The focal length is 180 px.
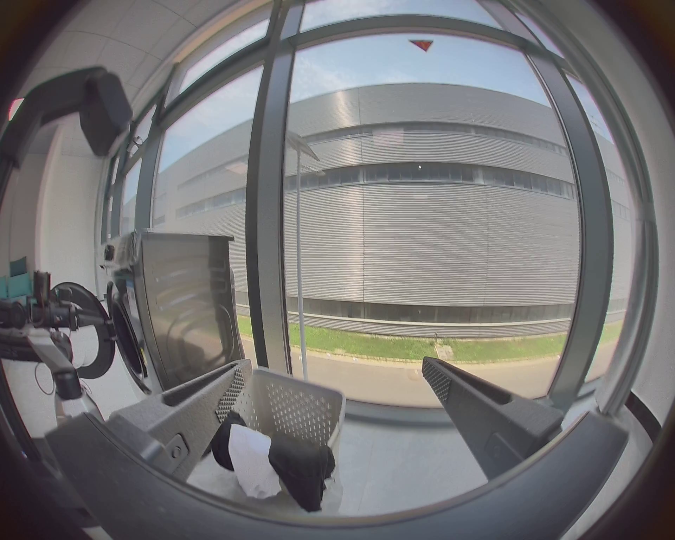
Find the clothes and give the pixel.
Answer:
(299, 463)

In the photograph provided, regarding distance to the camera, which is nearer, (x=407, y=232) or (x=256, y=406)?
(x=256, y=406)

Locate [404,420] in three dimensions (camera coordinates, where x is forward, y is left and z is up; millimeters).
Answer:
(655, -302, -685)

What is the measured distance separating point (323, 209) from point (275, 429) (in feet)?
3.32

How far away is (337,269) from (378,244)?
224 millimetres

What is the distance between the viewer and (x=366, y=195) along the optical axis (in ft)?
2.75

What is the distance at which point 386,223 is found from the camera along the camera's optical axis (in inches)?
32.15

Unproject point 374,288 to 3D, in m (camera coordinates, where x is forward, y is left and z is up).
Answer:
(0.848, -0.172, -0.087)

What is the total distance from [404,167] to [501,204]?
51.9 centimetres

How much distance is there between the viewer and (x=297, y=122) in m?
0.84

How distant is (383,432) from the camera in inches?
23.72

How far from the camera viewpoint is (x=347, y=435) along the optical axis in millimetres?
600

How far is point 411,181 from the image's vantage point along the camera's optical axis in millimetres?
777

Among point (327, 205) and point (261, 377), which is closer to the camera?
point (261, 377)

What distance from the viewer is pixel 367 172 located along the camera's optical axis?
0.82 metres

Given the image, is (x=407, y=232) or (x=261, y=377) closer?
(x=261, y=377)

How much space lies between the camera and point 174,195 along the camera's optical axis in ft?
3.92

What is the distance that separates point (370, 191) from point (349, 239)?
0.26 metres
